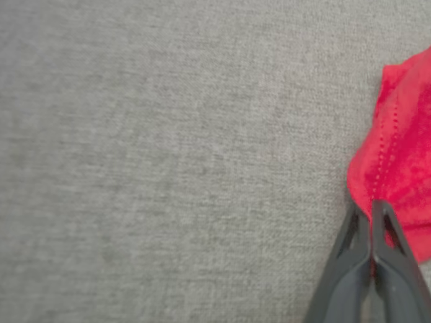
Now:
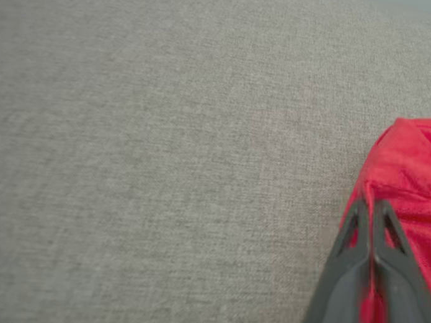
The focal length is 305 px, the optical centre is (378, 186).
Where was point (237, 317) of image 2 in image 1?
[161, 89]
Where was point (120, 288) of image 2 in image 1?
[59, 63]
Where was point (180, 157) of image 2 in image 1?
out of view
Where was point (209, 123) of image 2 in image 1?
out of view
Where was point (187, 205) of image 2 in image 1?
[126, 17]
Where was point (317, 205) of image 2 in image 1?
[249, 28]
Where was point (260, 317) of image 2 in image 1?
[182, 92]
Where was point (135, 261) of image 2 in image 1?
[75, 47]
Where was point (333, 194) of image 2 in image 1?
[266, 23]
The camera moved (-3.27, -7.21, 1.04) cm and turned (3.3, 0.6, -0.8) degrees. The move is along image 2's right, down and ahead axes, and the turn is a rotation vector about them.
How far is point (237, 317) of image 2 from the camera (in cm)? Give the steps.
In image 1: (161, 89)
Lens distortion: too large to triangulate
Estimated depth ≈ 9.7 cm
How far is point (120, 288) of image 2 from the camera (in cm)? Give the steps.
In image 1: (59, 63)
Lens distortion: too large to triangulate
Estimated depth ≈ 9.3 cm
